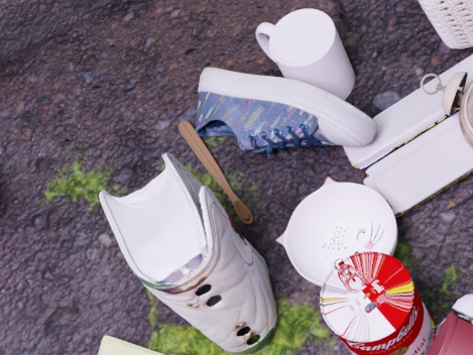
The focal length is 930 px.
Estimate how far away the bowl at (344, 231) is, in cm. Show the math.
Edges: (285, 250), (388, 203)
Physical span across the line of sight ≈ 11.6 cm
Span in the image = √((388 - 285)² + (250 - 203)²) = 113 px
Depth = focal length · physical span / span in the image = 930 · 11.6 / 113 = 95.5 cm
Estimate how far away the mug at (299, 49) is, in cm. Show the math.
Edges: (306, 8), (343, 99)
Physical span across the line of sight ≈ 11.0 cm
Span in the image = √((343 - 306)² + (99 - 8)²) = 98 px
Depth = focal length · physical span / span in the image = 930 · 11.0 / 98 = 104.4 cm
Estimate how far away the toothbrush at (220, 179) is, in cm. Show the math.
Edges: (180, 121), (250, 224)
Physical span across the line of sight ≈ 14.1 cm
Span in the image = √((250 - 180)² + (224 - 121)²) = 125 px
Depth = focal length · physical span / span in the image = 930 · 14.1 / 125 = 104.9 cm
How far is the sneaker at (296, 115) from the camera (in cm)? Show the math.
Edges: (197, 104), (376, 130)
Physical span across the line of sight ≈ 19.6 cm
Span in the image = √((376 - 197)² + (130 - 104)²) = 181 px
Depth = focal length · physical span / span in the image = 930 · 19.6 / 181 = 100.7 cm
